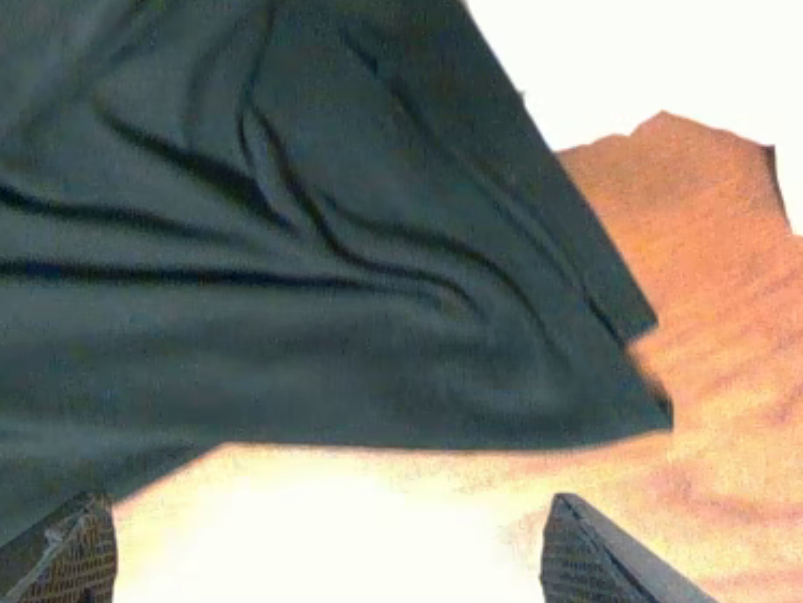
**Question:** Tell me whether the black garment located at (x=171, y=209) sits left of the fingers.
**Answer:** Yes

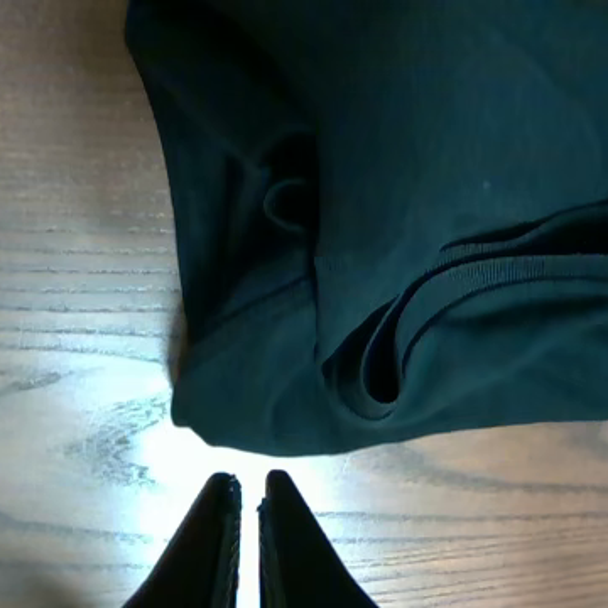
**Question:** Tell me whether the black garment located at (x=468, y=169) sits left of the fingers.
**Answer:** No

